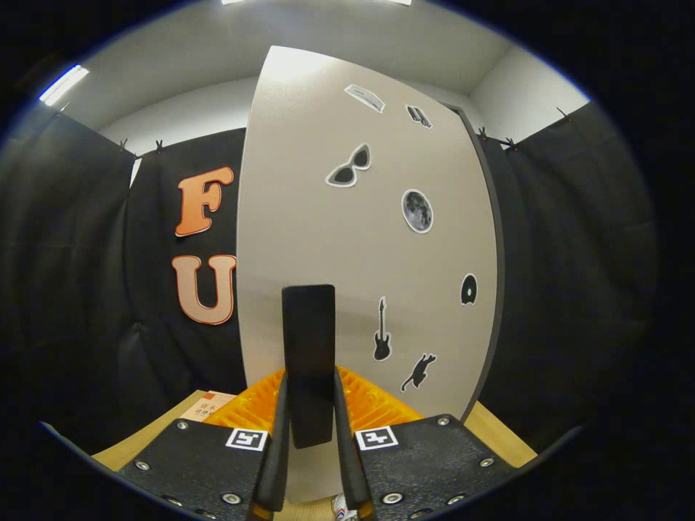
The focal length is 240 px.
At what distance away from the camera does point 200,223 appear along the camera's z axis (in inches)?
30.82

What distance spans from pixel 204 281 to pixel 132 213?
0.57 metres

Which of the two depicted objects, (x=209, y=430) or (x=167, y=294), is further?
(x=167, y=294)

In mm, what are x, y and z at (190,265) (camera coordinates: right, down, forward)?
(-596, 15, 763)

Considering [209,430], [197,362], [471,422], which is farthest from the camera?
[197,362]

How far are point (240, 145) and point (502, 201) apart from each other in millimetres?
1225

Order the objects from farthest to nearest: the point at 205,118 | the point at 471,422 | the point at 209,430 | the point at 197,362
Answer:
the point at 205,118 → the point at 197,362 → the point at 471,422 → the point at 209,430

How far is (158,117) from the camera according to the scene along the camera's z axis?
85.6 centimetres

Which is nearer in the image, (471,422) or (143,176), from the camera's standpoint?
(471,422)

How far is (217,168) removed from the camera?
813mm

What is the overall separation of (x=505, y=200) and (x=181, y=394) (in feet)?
5.95

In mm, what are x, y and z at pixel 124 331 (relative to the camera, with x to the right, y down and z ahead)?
(-882, 322, 595)

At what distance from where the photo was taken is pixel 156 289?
2.406ft

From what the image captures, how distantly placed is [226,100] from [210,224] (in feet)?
2.91

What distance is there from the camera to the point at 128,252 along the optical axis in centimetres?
70.5

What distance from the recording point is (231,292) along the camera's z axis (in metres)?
0.76

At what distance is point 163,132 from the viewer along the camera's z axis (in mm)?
839

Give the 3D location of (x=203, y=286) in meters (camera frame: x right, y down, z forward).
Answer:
(-0.527, 0.106, 0.757)

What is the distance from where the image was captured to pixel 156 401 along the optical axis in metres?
0.58

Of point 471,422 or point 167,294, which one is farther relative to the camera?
point 167,294

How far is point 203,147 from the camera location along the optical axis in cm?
82.2

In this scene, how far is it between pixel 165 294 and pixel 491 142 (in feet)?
6.04

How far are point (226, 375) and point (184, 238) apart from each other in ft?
2.12
